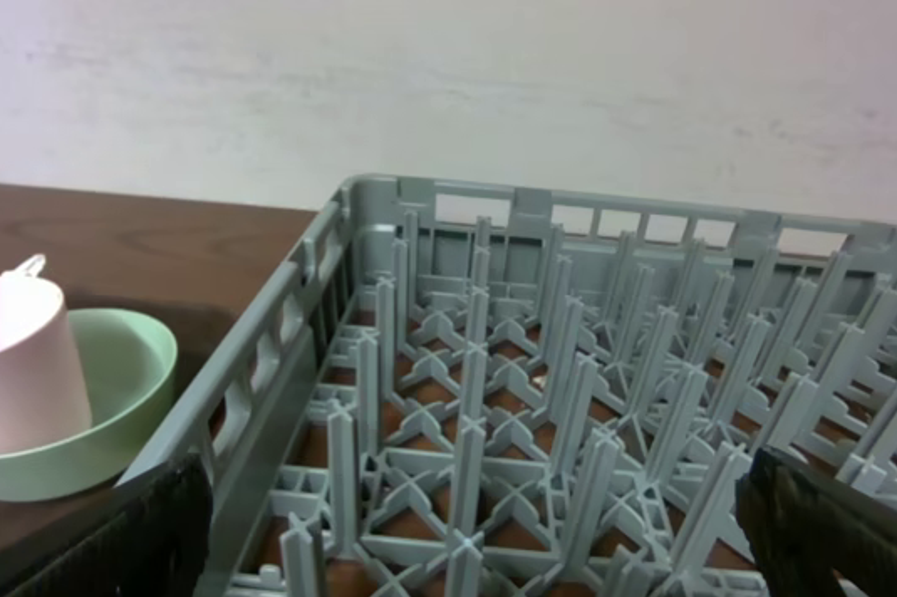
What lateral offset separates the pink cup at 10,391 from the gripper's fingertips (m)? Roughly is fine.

0.20 left

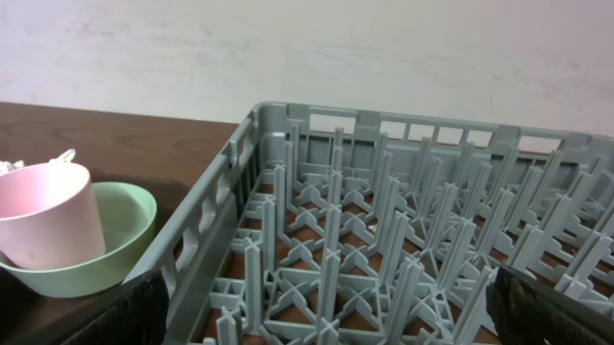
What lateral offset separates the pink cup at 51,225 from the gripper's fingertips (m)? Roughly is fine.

0.20 left

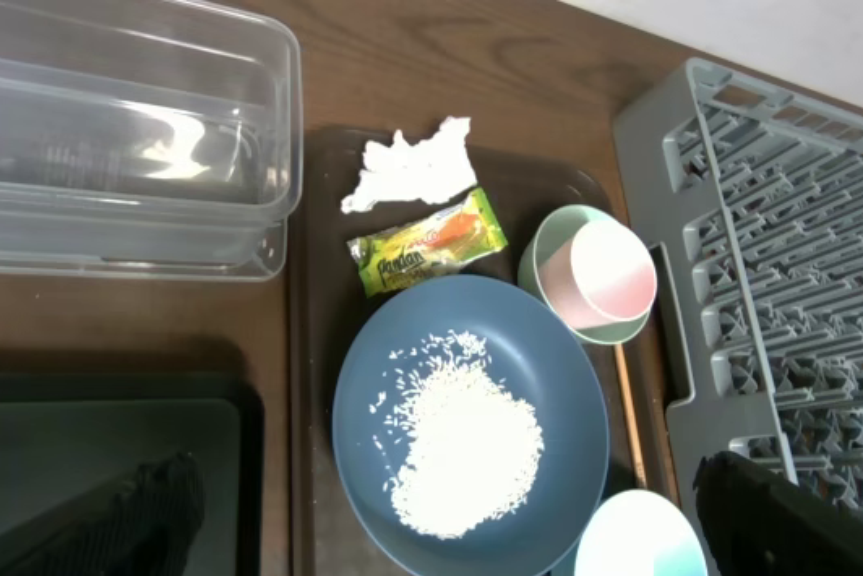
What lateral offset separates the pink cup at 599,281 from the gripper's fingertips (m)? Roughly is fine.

0.11 right

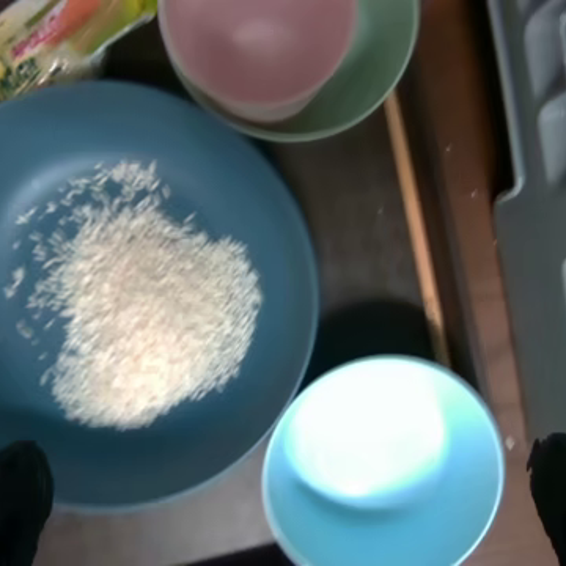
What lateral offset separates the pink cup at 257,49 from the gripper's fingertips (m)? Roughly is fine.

0.01 left

